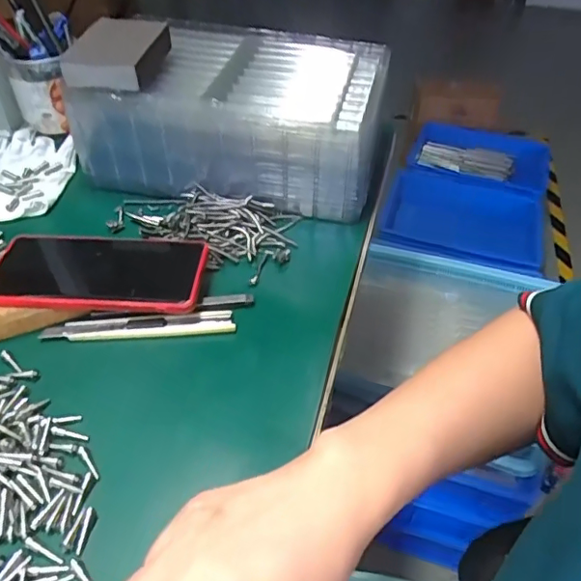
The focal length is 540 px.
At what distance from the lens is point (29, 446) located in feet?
1.101

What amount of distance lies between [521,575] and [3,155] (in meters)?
0.553

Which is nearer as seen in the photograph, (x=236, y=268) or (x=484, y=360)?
(x=484, y=360)

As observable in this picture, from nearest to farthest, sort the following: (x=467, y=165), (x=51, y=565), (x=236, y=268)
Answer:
(x=51, y=565) → (x=236, y=268) → (x=467, y=165)

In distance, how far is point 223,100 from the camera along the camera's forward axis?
45.6 cm

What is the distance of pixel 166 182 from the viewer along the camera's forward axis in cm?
51.5

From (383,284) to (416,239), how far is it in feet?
1.841

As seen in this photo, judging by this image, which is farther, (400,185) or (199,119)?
(400,185)

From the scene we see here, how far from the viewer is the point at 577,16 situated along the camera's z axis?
2204mm

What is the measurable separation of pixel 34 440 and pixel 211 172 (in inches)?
10.76

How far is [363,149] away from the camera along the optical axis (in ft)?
1.542

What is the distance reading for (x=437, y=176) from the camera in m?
1.509

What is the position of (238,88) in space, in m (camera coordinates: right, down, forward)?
(-0.045, -0.176, 0.473)

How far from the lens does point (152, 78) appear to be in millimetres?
479

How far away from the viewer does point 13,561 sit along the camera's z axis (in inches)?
11.27

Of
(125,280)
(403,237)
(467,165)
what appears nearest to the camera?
(125,280)

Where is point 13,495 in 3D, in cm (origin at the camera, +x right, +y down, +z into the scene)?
(-15.9, 11.8, 31.2)

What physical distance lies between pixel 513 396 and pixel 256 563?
0.165m

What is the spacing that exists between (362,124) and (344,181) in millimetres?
50

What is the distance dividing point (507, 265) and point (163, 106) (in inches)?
42.26

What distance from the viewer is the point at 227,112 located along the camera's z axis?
45.3cm

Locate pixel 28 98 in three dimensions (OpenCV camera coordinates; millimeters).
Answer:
(-272, -199, 563)

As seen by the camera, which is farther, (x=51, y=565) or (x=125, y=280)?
(x=125, y=280)
